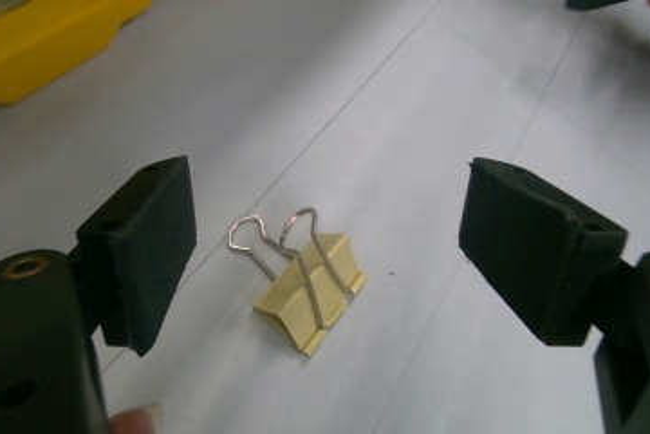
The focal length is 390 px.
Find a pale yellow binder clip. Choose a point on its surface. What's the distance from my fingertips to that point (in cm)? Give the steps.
Where the fingertips would meet: at (320, 200), depth ≈ 10.8 cm
Pale yellow binder clip: at (302, 304), depth ≈ 14.3 cm
Forward = object depth - fingertip depth = 14.3 - 10.8 = 3.5 cm
Right of the fingertips ≈ -0.5 cm
Down from the fingertips ≈ 3.6 cm
Total distance = √(forward² + right² + down²) = √(3.5² + (-0.5)² + 3.6²) = 5.0 cm
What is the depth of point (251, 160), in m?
0.178
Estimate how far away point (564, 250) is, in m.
0.076
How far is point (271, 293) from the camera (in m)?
0.150
